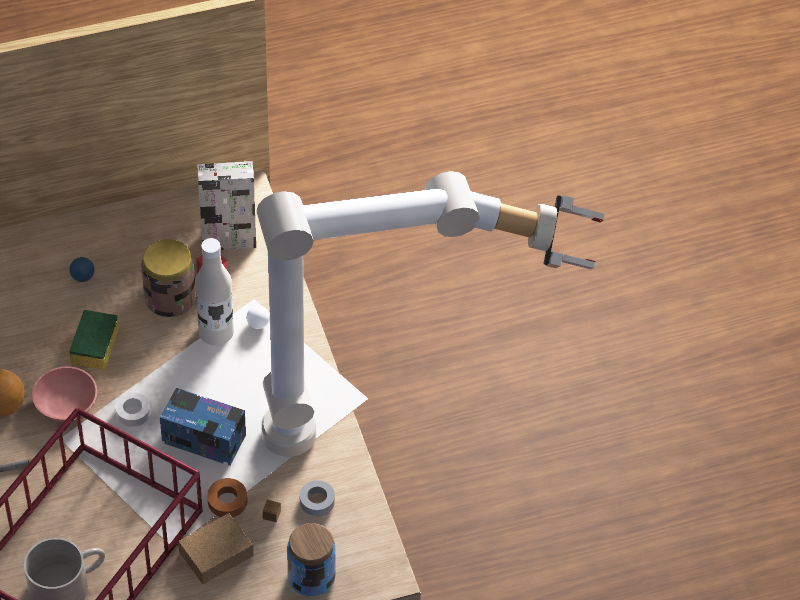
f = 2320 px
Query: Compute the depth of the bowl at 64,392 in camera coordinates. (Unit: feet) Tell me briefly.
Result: Estimated at 12.6 ft.
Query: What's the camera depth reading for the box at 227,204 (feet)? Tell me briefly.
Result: Around 12.9 ft.
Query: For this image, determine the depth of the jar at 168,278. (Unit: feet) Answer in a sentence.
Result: I'd estimate 12.7 ft.
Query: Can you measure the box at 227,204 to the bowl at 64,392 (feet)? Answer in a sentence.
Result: I'd say 1.4 ft.
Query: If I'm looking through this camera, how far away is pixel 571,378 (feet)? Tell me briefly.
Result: 15.9 ft.
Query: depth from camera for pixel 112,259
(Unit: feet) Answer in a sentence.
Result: That's 13.2 ft.
